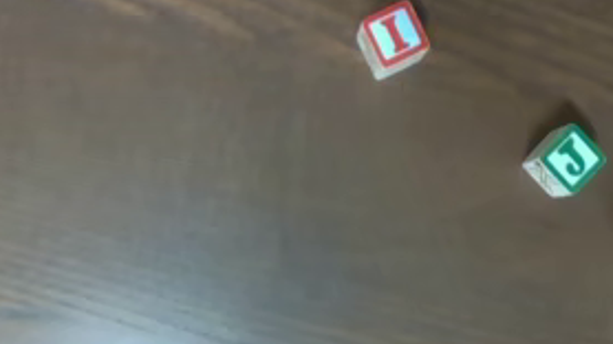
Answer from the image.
Does the block located at [565, 159] come in wider than 9 cm?
Answer:
no
To be centred horizontally in the shot, must the block located at [565, 159] move to the right or to the left?
Answer:
left
